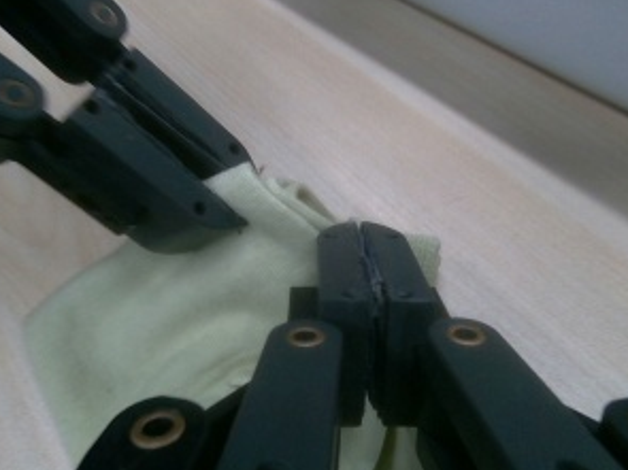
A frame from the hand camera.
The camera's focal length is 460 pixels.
- nearer of the point at column 305, row 294 and the point at column 307, row 115: the point at column 305, row 294
- the point at column 307, row 115 → the point at column 139, row 269 length: 9.2 cm
- the point at column 603, row 77 / the point at column 222, row 383 distance: 14.4 cm
- the point at column 305, row 294 ↔ the point at column 169, row 109 distance: 5.1 cm
